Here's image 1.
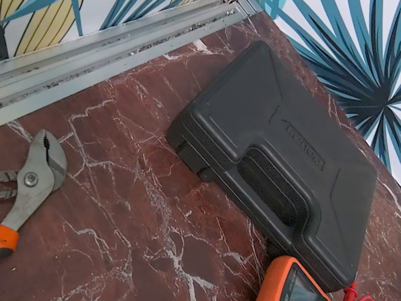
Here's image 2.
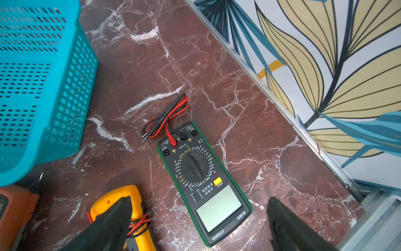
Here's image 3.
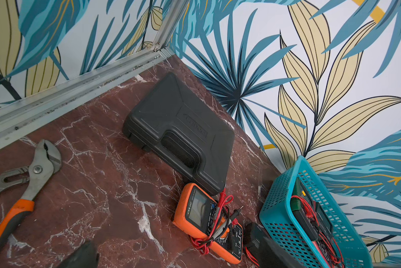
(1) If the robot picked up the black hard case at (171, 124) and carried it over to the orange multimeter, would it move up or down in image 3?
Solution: Down.
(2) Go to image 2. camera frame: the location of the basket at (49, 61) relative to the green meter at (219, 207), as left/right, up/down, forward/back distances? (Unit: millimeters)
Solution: Left: 358 mm; up: 247 mm; forward: 92 mm.
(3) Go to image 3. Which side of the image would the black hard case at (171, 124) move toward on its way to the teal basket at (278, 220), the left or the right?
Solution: Right.
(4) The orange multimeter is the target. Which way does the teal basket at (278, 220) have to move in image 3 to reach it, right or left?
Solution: Left.
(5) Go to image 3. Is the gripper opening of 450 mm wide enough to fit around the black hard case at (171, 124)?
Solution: Yep.
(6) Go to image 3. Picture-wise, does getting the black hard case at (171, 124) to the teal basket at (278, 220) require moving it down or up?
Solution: Down.
